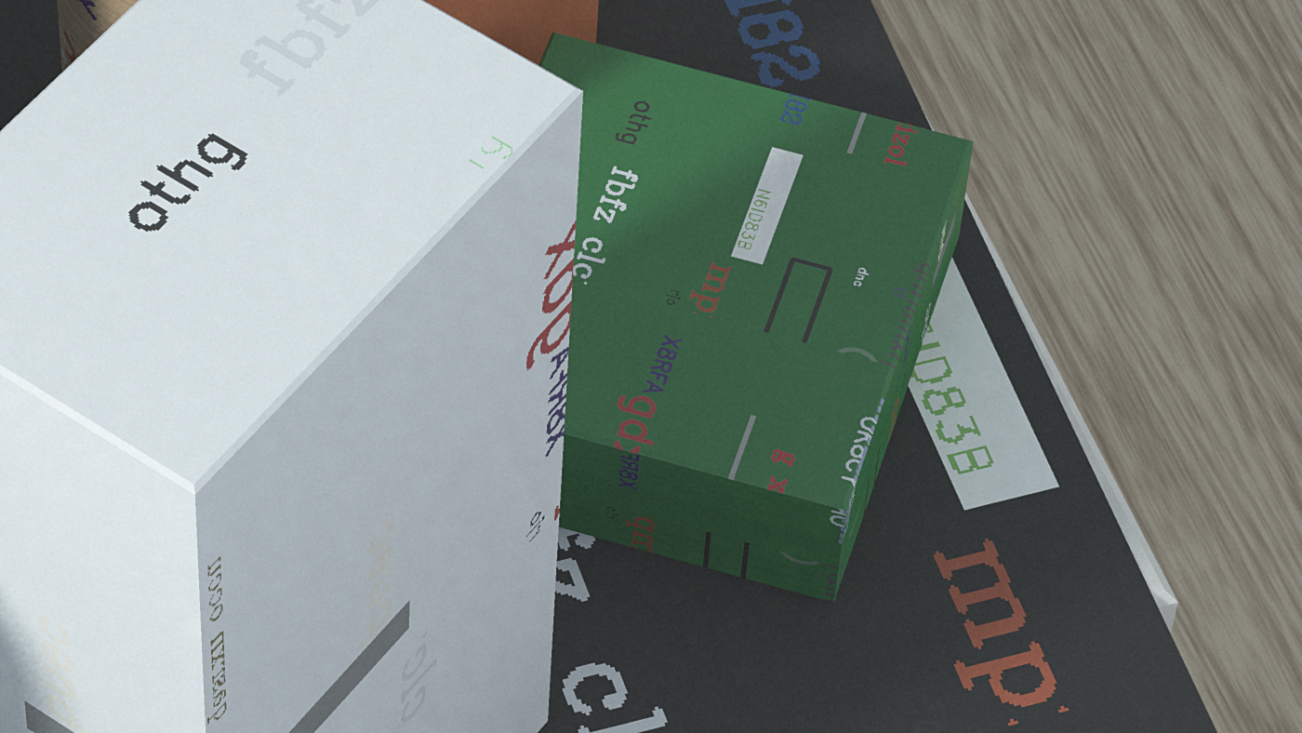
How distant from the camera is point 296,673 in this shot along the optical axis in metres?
0.71

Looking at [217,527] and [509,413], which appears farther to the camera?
[509,413]

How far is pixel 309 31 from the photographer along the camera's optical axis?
0.69 m

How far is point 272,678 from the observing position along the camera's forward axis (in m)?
0.70

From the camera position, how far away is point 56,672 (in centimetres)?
70.6

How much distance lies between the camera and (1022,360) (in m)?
0.87

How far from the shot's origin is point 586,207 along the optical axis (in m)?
0.85

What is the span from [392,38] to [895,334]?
168 mm

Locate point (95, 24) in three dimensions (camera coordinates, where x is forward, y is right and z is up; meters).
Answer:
(0.797, -0.090, 0.056)

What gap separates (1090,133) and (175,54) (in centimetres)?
133.6

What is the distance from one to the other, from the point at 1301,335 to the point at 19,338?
133.0 cm

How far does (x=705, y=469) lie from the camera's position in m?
0.82

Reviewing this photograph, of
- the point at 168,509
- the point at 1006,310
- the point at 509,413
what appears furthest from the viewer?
the point at 1006,310

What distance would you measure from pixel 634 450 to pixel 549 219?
0.398 feet

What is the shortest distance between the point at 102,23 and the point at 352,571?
0.13m

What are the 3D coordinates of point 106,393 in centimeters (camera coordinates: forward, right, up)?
(65.3, -7.3, -0.4)

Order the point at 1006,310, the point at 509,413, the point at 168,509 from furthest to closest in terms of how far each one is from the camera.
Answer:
the point at 1006,310
the point at 509,413
the point at 168,509

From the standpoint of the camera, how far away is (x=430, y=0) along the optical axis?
86.6cm

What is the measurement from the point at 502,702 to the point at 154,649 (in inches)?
4.77

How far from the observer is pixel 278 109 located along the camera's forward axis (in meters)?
0.69

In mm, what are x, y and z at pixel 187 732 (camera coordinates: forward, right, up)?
(693, -66, -52)
